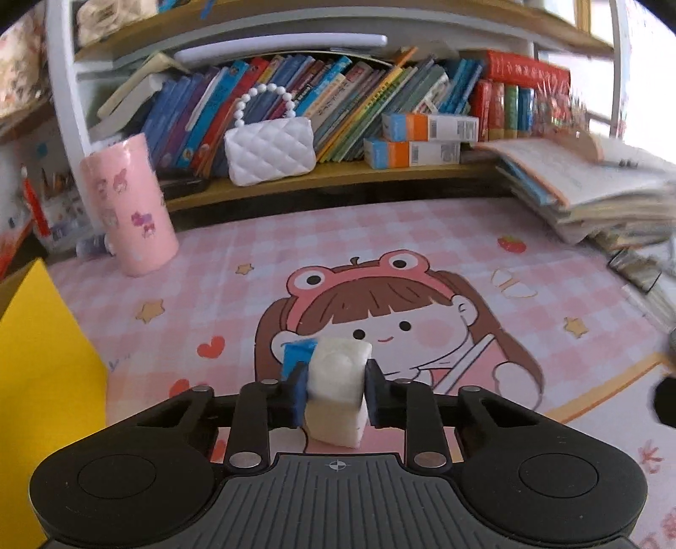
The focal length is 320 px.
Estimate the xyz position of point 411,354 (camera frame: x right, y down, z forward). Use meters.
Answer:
(0.052, 0.045, 0.222)

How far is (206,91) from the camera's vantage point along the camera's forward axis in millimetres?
376

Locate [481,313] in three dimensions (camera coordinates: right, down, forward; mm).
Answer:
(120, 18, 248)

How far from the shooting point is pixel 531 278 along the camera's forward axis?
279 mm

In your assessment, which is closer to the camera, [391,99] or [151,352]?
[151,352]

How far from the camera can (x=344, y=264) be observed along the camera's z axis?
0.319m

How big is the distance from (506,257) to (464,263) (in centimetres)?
5.5

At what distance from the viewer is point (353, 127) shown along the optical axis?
0.441m

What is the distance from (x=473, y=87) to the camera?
418 millimetres

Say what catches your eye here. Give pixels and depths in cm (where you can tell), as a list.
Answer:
- pink cartoon desk mat (422, 254): 32.4 cm
- yellow box (38, 379)
- small white block (338, 388): 13.1 cm
- white quilted purse (270, 150): 39.5 cm
- pink cylinder (131, 207): 28.9 cm

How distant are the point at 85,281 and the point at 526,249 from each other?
58.0 cm

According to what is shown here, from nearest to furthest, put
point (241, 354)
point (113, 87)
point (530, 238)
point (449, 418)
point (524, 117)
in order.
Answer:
point (449, 418) → point (241, 354) → point (530, 238) → point (113, 87) → point (524, 117)

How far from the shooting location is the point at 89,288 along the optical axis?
32.6 centimetres

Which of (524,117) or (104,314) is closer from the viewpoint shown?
(104,314)

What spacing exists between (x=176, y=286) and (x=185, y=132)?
27.5 cm

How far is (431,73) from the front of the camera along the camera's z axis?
40.4cm

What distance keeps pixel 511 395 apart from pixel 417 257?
0.575 feet

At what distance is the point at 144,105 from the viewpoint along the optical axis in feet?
1.194
